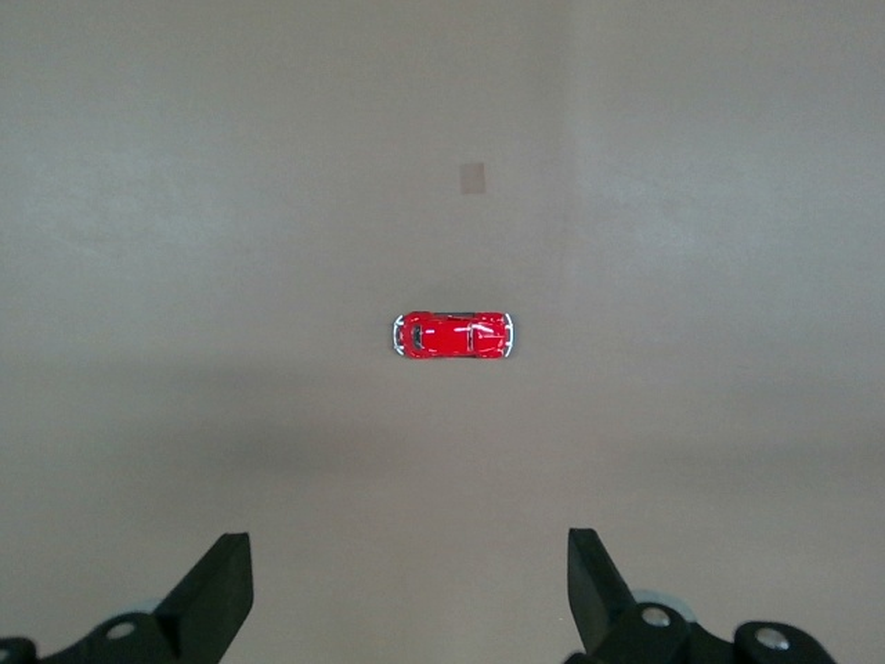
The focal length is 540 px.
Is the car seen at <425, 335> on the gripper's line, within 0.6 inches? no
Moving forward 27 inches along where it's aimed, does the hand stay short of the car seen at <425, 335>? no
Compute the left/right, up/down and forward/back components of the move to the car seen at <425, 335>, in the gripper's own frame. 0.4 inches to the left / 1.3 inches up / 13.8 inches forward
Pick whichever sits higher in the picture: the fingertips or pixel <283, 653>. the fingertips
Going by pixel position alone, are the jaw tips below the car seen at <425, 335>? yes
